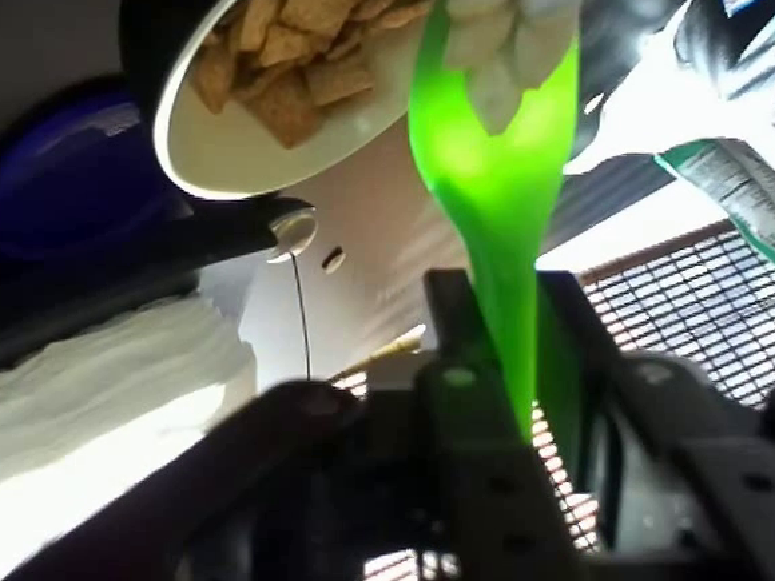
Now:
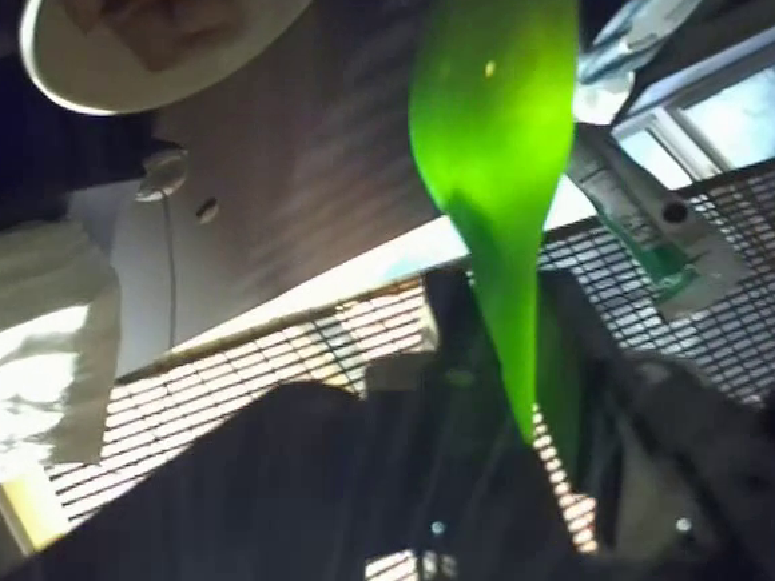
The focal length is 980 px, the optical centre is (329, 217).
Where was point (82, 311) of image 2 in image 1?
[219, 392]
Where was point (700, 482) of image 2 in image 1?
on the gripper
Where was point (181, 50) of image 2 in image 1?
[317, 120]
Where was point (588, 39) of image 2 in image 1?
[734, 56]
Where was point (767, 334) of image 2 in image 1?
out of view
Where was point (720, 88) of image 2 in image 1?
out of view
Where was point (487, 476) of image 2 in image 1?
on the gripper
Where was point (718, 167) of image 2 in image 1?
out of view
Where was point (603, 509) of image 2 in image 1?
on the gripper
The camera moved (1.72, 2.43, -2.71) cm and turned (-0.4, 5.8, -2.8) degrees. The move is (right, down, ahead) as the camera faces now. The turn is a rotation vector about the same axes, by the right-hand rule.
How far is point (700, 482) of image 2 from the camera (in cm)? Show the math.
In image 1: it moves with the camera, so can't triangulate
Depth by eye ≈ 9.7 cm
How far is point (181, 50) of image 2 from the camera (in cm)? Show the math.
In image 1: (317, 120)
Lens distortion: small
Without the rotation = (317, 120) rotated by (0.4, -5.8, 2.8) degrees = (222, 110)
Parallax in y = 110 - 50 = 60 px
Pixels from centre = 110 - 217 = -107 px
Depth = (focal length × move down - pixels from centre × move ahead) / parallax = (980 × 2.43 - (-107) × (-2.71)) / 60 = (2381.4 - 289.97) / 60 = 2091.43 / 60 = 34.9 cm
